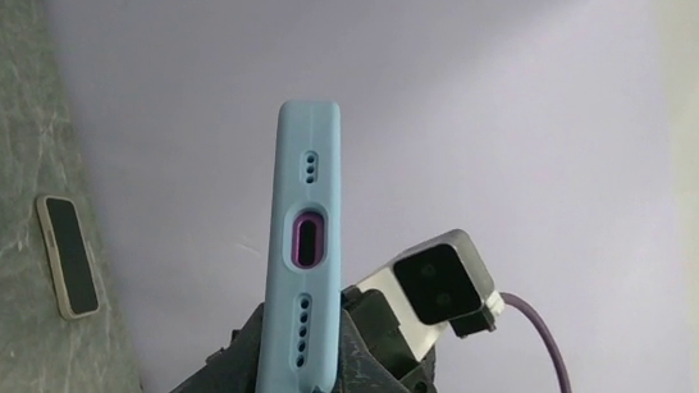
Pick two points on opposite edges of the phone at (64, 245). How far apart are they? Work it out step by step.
True span: about 15.3 cm
Edges: (53, 196), (81, 317)
Span in pixels = sqrt((81 - 53)^2 + (317 - 196)^2) = 124 px
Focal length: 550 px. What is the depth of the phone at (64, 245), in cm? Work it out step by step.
Depth = focal length * true span / span in pixels = 550 * 15.3 / 124 = 67.9 cm
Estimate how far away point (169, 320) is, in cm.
86.9
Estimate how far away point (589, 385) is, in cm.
87.4
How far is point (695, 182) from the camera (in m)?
0.882
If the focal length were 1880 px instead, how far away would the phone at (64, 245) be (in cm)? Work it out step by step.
Depth = focal length * true span / span in pixels = 1880 * 15.3 / 124 = 232.0 cm
